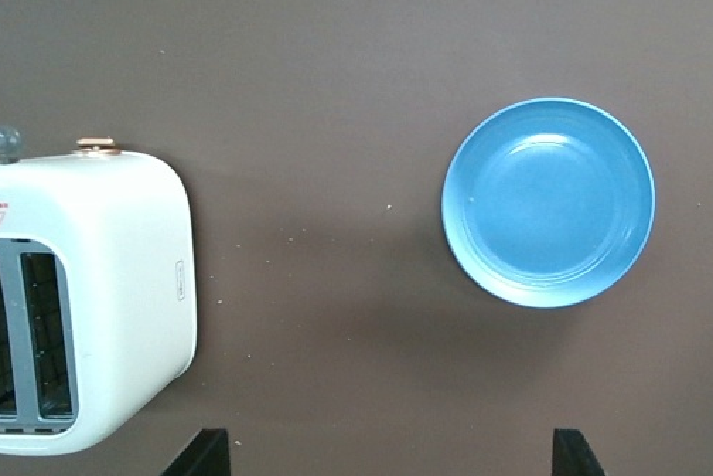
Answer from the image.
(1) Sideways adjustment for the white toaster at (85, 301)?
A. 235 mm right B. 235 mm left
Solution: B
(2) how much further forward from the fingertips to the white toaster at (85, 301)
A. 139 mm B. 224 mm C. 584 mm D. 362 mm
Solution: B
